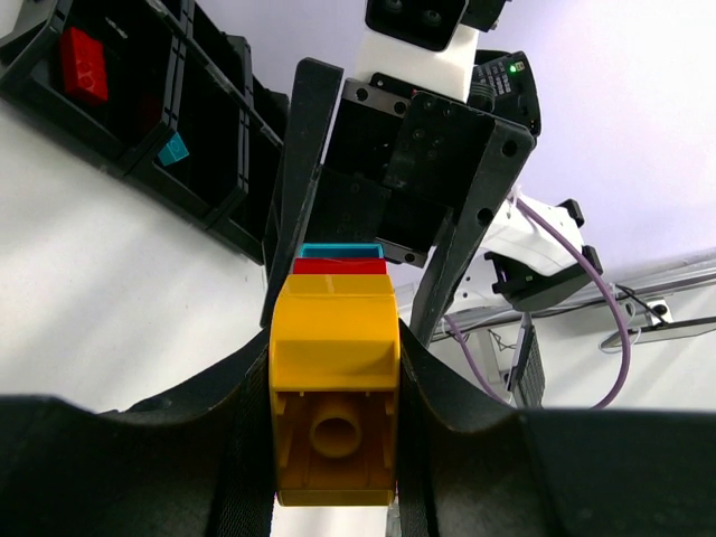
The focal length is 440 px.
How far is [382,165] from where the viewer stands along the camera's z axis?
226 millimetres

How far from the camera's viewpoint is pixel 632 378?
1.14m

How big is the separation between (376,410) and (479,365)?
1.01 metres

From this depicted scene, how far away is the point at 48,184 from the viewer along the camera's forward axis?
377 millimetres

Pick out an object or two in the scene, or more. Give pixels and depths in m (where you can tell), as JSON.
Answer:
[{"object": "red brick", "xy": [84, 62], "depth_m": 0.418}, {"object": "cyan brick", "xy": [171, 149]}, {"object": "yellow brick", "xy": [336, 380], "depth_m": 0.103}]

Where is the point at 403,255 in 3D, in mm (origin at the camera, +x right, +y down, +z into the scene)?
(26, -9, 242)

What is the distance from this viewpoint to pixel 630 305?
0.85 meters

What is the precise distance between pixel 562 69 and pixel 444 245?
0.65m

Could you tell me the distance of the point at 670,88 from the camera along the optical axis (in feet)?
2.27

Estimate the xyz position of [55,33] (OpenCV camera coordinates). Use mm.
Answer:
(-229, -181, 330)

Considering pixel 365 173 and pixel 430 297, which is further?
pixel 365 173

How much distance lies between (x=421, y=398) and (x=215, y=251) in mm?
541

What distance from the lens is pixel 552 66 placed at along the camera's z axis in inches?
27.46

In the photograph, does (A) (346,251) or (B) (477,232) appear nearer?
(A) (346,251)

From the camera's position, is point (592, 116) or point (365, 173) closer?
point (365, 173)

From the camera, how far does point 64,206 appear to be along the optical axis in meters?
0.39

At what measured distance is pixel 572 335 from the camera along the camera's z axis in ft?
3.45

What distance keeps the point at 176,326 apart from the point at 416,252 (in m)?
0.34
